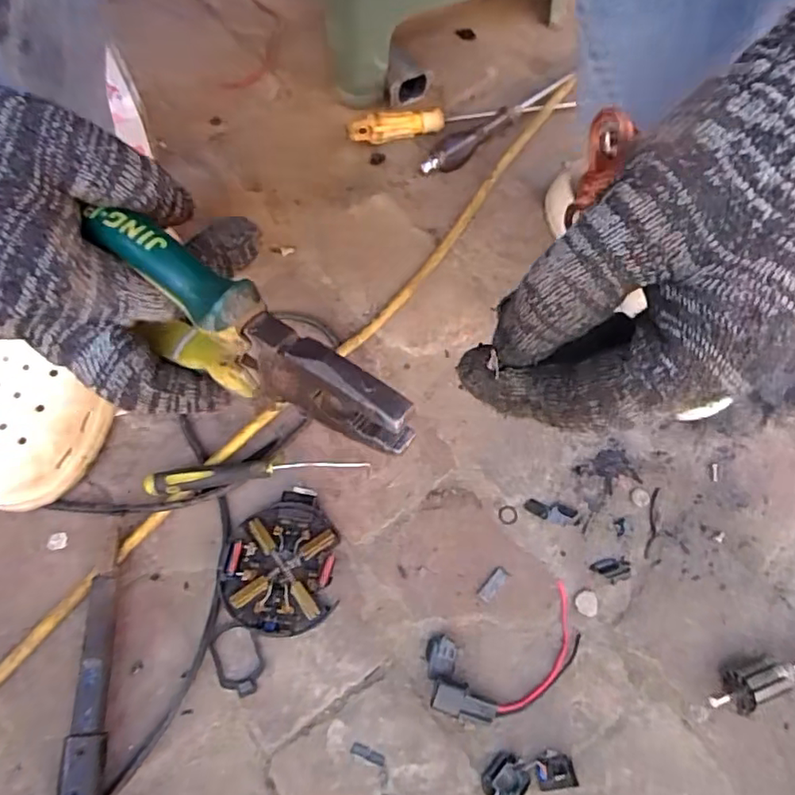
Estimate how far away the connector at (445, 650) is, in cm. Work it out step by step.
Edges: (430, 698), (580, 634)
Actual span ≈ 11.2 cm
Span in pixels = sqrt((580 - 430)^2 + (698 - 634)^2) = 163 px
Focal length ≈ 590 px
Depth = focal length * actual span / span in pixels = 590 * 11.2 / 163 = 40.5 cm
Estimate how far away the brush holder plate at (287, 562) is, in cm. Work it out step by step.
Edges: (286, 490), (286, 636)
Actual span ≈ 10.5 cm
Span in pixels = 636 - 490 = 146 px
Depth = focal length * actual span / span in pixels = 590 * 10.5 / 146 = 42.4 cm
